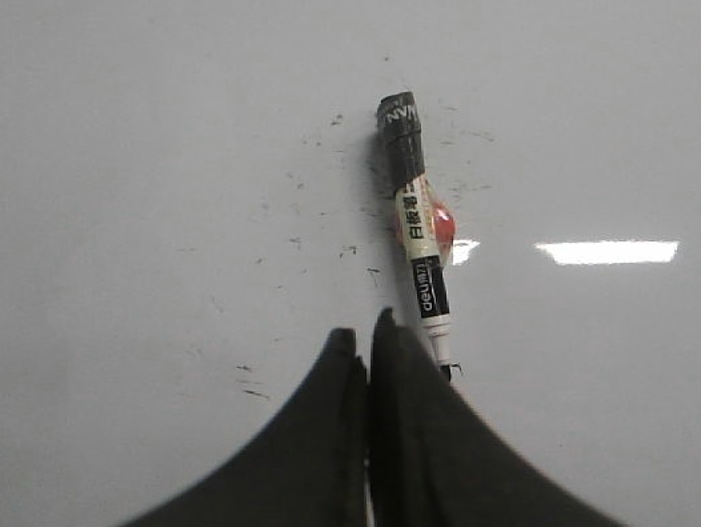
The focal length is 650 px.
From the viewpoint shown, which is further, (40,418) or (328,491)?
(40,418)

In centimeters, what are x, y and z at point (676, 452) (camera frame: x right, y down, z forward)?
(15.6, 9.0, 31.5)

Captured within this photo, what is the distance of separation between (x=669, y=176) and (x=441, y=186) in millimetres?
113

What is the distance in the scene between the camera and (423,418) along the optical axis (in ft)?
0.297

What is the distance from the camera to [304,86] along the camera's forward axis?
34.0 cm

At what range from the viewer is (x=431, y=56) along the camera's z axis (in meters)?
0.336

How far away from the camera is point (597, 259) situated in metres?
0.323

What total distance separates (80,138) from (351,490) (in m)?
0.322

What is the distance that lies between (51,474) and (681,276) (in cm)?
32.8

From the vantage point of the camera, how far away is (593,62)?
328mm

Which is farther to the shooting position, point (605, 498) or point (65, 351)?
point (65, 351)

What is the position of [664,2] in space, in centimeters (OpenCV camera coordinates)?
(16.1, -13.4, 32.6)

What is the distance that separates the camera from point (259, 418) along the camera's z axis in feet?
1.094

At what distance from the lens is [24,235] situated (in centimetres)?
34.8

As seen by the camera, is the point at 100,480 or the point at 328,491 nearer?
the point at 328,491

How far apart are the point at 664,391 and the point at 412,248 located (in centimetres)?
14.1

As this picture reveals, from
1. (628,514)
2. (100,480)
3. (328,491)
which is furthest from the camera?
(100,480)

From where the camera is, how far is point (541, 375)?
0.323m

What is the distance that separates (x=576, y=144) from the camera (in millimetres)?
327

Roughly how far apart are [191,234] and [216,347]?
59mm

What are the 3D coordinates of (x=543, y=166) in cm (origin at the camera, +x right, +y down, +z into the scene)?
(9.8, -5.0, 32.8)

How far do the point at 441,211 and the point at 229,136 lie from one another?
118 mm

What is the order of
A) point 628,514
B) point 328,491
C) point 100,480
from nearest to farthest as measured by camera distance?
point 328,491, point 628,514, point 100,480
